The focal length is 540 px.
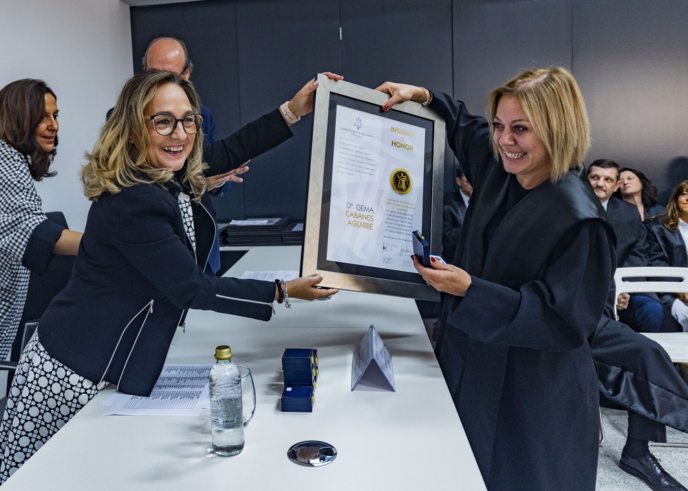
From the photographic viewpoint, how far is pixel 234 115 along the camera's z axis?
4594mm

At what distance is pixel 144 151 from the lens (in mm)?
1459

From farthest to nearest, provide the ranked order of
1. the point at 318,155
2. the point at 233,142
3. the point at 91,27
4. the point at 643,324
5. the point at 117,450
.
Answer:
the point at 91,27, the point at 643,324, the point at 233,142, the point at 318,155, the point at 117,450

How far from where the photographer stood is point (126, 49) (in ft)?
15.0

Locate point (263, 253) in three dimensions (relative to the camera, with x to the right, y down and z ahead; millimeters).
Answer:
(-524, 52, 3537)

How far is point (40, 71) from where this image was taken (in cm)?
339

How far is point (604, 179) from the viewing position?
390 cm

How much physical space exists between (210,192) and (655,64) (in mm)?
3573

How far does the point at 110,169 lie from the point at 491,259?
3.47ft

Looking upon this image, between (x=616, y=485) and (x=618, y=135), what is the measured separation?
2.88 m

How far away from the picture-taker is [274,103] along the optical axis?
4539 millimetres

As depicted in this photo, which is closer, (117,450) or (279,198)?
(117,450)

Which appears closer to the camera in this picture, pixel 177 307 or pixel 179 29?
pixel 177 307

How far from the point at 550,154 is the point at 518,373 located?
61cm

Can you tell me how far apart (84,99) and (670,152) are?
14.7 ft

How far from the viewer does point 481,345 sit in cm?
156

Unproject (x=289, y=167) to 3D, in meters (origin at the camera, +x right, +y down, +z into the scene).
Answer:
(-0.47, -0.66, 4.61)

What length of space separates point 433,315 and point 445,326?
195 cm

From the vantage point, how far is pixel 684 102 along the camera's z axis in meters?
4.22

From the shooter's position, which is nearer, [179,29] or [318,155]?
[318,155]

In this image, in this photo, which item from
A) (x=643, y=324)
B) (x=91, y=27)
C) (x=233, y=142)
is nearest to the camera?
(x=233, y=142)

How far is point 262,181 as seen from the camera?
464 centimetres

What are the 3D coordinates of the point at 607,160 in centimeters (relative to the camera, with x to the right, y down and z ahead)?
(196, -63, 401)
